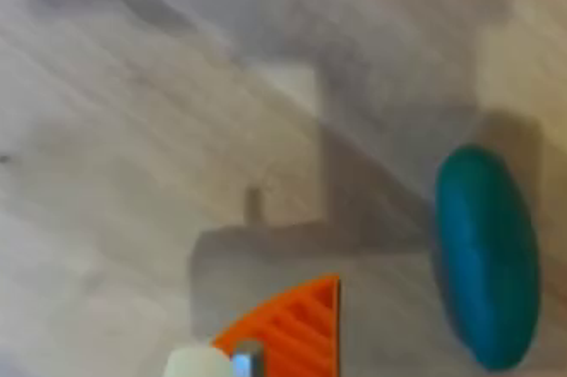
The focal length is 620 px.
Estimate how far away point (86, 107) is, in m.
0.219
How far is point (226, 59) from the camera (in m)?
0.220
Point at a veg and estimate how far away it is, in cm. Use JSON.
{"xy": [487, 257], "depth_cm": 22.5}
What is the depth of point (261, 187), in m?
0.235
